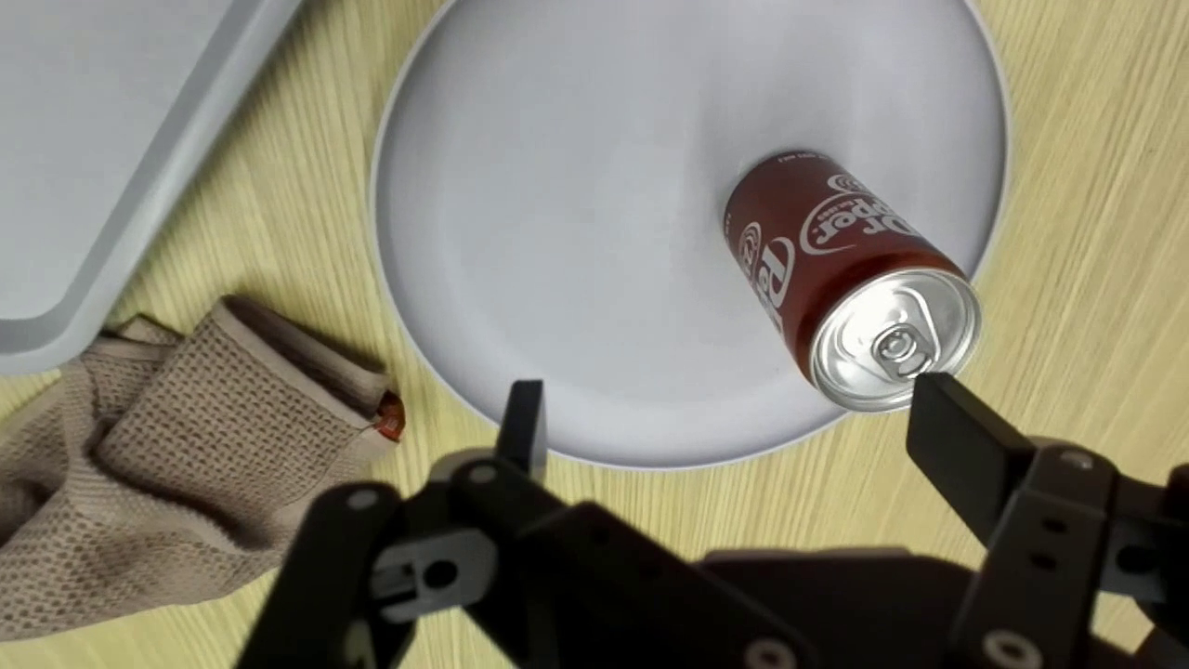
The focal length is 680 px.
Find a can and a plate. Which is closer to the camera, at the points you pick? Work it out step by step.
Can: at (868, 300), depth ≈ 20.1 cm
Plate: at (583, 117), depth ≈ 26.8 cm
Depths: 20.1 < 26.8
Closer to the camera: can
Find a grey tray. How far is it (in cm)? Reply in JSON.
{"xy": [125, 71], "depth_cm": 24.9}
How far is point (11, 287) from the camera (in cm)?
29.4
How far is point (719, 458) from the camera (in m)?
0.365
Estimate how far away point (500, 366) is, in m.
0.329
